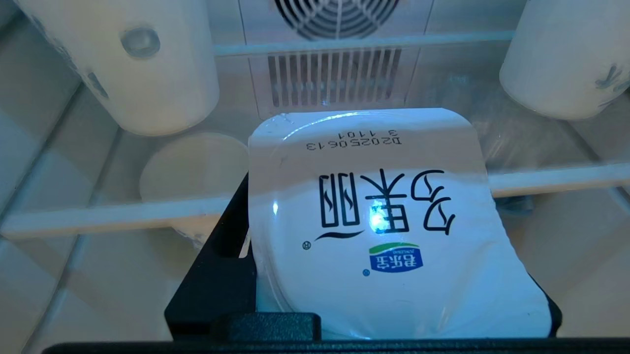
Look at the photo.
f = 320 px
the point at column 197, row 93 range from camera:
15 cm
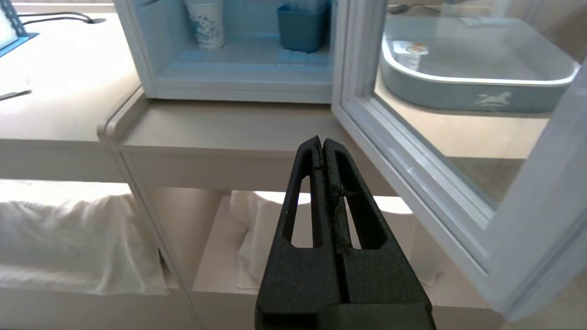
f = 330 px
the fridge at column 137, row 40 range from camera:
53 cm
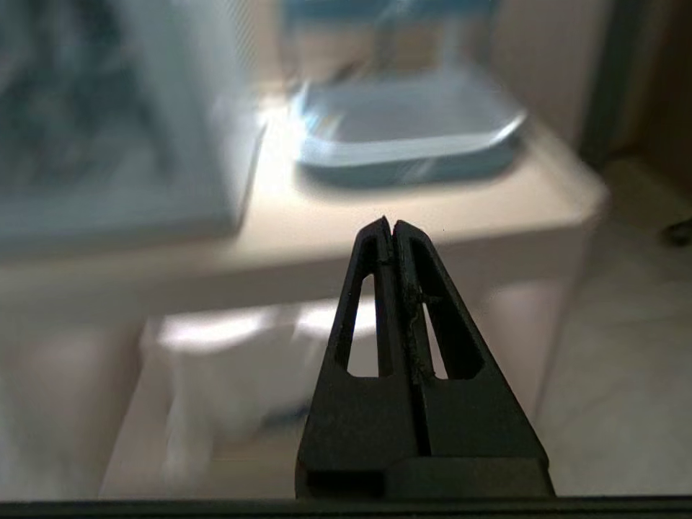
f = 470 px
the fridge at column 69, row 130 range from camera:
53 cm
